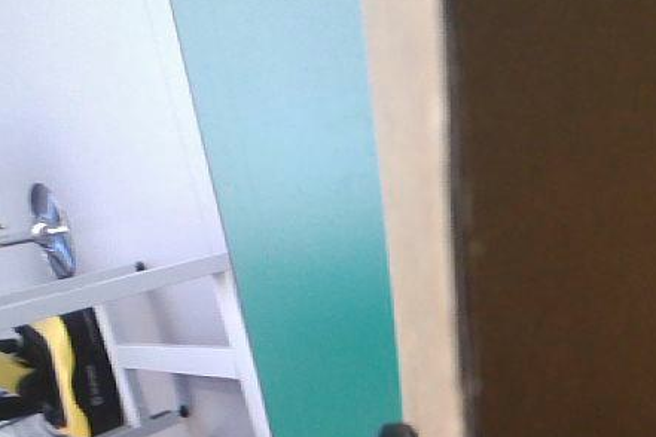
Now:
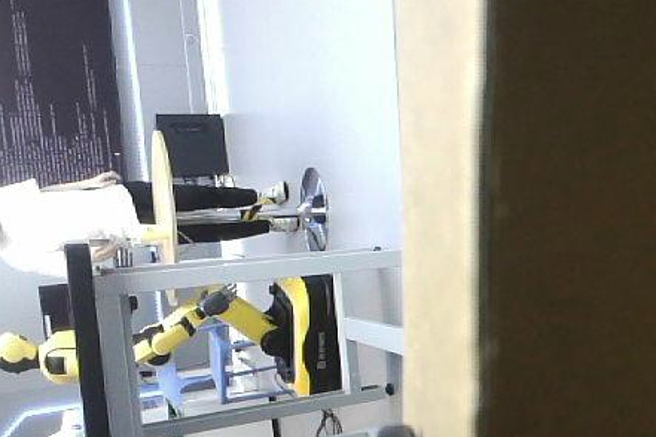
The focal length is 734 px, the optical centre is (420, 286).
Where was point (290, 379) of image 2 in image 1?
[62, 424]
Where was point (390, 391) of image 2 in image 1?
[185, 413]
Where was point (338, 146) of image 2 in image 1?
[71, 158]
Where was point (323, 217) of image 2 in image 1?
[64, 237]
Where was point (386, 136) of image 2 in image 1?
[129, 142]
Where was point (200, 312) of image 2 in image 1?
out of view
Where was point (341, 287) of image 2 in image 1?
[107, 316]
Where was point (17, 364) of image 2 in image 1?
out of view
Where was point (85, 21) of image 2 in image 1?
out of view
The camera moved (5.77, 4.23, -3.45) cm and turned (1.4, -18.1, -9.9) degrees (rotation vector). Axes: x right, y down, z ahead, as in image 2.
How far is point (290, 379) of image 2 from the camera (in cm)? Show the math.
Same point in image 1: (62, 424)
Lens distortion: small
Without the rotation = (62, 424) rotated by (-1.4, 18.1, 9.9) degrees = (299, 389)
Disparity in y = 389 - 379 = 10 px
Pixels from centre = 389 - 286 = 103 px
Depth = (focal length * move down - pixels from centre * move ahead) / disparity = (734 * 4.23 - 103 * (-3.45)) / 10 = (3104.82 - (-355.35)) / 10 = 3460.17 / 10 = 346.0 cm
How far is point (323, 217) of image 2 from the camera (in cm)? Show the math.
Same point in image 1: (64, 237)
Lens distortion: small
Without the rotation = (64, 237) rotated by (-1.4, 18.1, 9.9) degrees = (330, 223)
Disparity in x = 330 - 323 = 7 px, too small to triangulate
Estimated depth ≈ 335.6 cm
